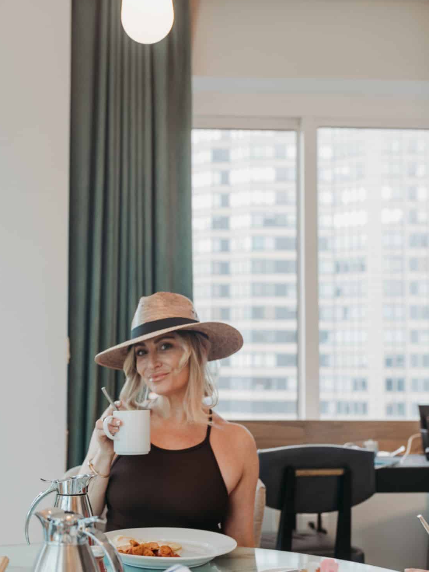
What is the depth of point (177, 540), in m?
1.39
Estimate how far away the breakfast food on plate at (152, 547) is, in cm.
132.6
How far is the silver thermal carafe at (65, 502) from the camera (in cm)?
114.2
